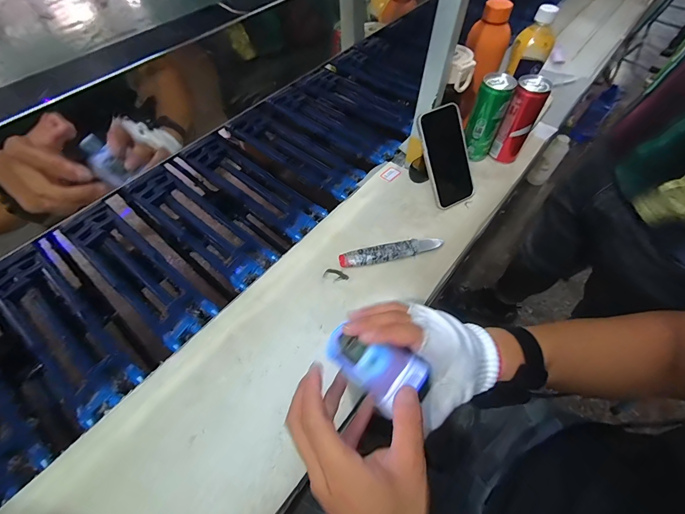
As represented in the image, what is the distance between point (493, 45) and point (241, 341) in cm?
63.3

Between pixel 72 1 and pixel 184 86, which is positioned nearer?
pixel 72 1

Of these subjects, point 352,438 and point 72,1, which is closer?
point 352,438

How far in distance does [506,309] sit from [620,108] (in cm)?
163.3

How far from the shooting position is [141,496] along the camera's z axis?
353mm

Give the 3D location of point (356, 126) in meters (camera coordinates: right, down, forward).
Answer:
(0.037, -0.332, 0.828)

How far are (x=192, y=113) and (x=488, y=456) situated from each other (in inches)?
37.51

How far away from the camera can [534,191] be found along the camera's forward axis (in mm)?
1531

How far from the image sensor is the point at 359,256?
509 millimetres

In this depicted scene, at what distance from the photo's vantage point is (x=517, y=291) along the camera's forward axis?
96.3cm

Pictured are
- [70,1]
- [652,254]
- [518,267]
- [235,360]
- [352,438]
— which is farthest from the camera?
[518,267]

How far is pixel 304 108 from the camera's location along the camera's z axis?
0.842m

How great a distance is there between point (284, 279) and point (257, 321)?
0.076 m

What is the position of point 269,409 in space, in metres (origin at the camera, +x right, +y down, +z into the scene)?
(-0.091, 0.189, 0.405)

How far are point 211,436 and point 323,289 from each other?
0.233 m

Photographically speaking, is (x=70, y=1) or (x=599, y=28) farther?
(x=599, y=28)

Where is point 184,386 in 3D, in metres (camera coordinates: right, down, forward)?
(-0.198, 0.162, 0.408)

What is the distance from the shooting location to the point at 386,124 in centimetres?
83.7

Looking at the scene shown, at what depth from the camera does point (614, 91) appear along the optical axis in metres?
1.553

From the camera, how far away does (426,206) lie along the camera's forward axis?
1.906ft

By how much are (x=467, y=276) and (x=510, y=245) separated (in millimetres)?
288

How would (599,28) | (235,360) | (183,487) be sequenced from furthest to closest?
1. (599,28)
2. (235,360)
3. (183,487)

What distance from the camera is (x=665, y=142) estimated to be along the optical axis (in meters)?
0.425
